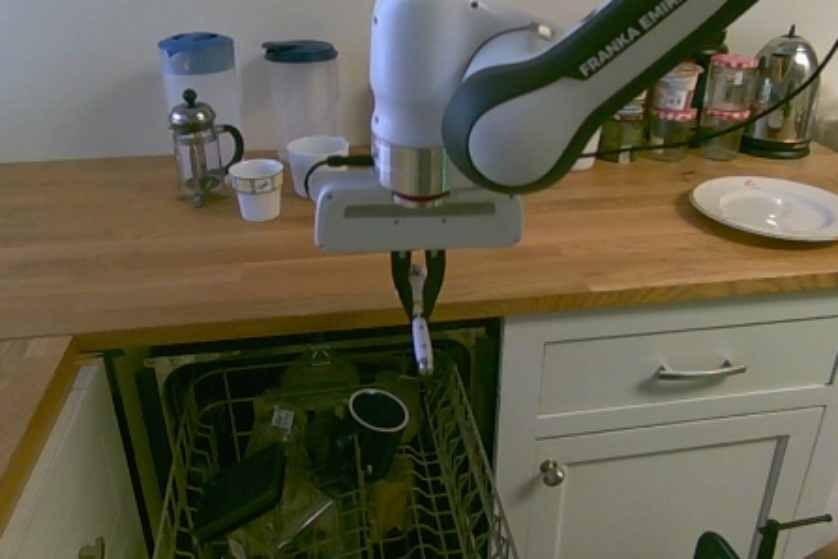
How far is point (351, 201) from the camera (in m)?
0.69
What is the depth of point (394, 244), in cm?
71.6
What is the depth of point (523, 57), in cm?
55.3
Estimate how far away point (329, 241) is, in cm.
71.0
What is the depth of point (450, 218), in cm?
70.3
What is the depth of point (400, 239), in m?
0.71
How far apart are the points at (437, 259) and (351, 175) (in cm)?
12.4
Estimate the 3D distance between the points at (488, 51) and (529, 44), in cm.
3.4
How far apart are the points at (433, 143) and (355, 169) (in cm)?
8.9
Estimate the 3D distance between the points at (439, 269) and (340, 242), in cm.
10.4
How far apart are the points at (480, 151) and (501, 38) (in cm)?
12.0
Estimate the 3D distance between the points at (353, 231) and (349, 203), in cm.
3.1
